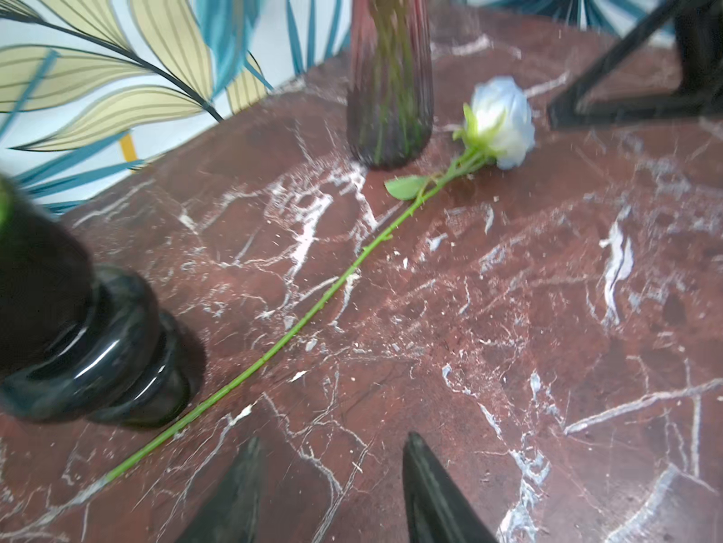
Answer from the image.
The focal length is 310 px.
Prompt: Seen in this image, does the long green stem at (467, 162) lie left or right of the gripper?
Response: right

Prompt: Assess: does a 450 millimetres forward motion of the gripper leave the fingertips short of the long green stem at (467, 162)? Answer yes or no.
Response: No.

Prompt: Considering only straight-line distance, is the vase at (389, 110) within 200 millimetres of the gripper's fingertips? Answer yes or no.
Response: No.

